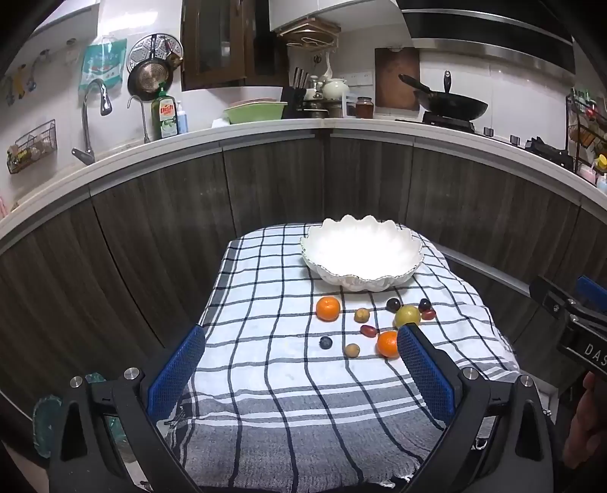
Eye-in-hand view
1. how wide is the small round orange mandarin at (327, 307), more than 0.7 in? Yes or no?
yes
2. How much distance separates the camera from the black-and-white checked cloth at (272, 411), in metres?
0.264
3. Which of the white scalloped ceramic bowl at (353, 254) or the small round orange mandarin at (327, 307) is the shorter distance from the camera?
small round orange mandarin
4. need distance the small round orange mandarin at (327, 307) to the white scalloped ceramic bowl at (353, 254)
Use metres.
0.224
